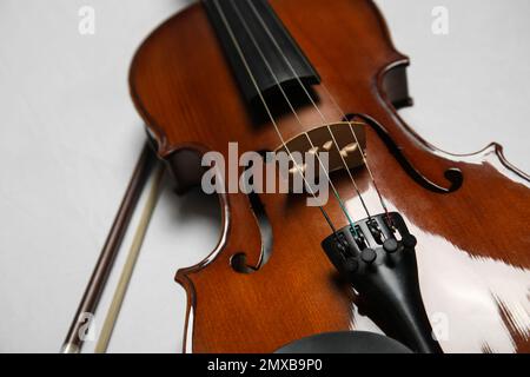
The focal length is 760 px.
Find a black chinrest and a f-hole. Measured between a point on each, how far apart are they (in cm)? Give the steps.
Black chinrest: at (345, 344), depth ≈ 27.9 cm
F-hole: at (263, 231), depth ≈ 34.8 cm
Difference in the image plane ≈ 4.8 cm
Depth difference = 34.8 - 27.9 = 6.9 cm
Straight-line distance = √(difference in the image plane² + depth difference²) = √(4.8² + 6.9²) = 8.4 cm
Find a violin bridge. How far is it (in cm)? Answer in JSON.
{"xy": [331, 145], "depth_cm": 34.2}
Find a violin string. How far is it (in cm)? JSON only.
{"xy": [362, 154], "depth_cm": 34.6}
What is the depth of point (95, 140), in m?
0.489
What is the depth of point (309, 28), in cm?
43.7
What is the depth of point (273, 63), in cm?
39.8
